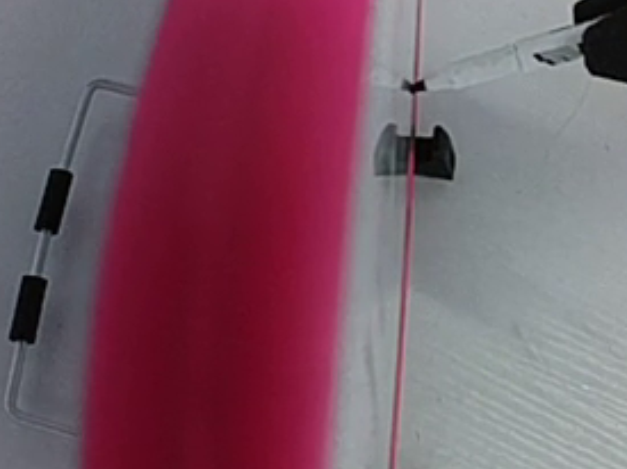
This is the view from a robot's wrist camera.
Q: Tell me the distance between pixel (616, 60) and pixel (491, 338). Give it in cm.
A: 16.0 centimeters.
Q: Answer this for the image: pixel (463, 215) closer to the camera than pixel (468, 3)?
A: Yes.
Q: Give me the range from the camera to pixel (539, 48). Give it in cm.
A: 20.8 centimeters.
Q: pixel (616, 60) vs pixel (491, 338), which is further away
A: Pixel (491, 338).
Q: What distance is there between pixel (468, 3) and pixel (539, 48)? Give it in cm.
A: 22.0 centimeters.
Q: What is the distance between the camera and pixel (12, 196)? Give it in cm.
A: 32.2 centimeters.
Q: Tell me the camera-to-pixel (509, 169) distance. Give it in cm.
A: 37.0 centimeters.
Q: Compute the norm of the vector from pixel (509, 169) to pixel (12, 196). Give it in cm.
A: 23.2 centimeters.
